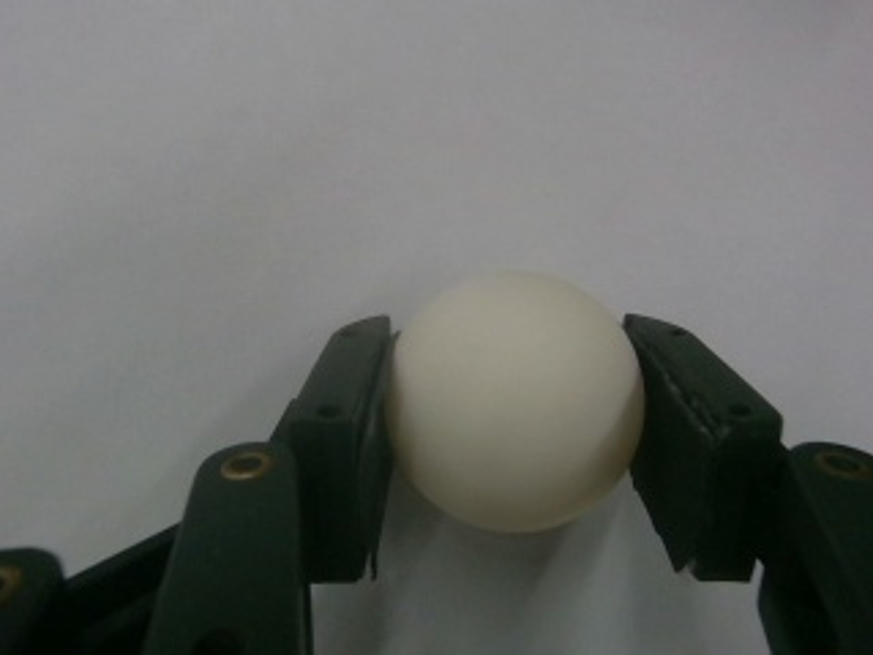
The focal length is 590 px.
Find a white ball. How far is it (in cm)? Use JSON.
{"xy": [516, 386], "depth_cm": 7.5}
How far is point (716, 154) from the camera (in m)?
0.16
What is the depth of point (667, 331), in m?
0.09
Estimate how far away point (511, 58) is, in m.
0.17
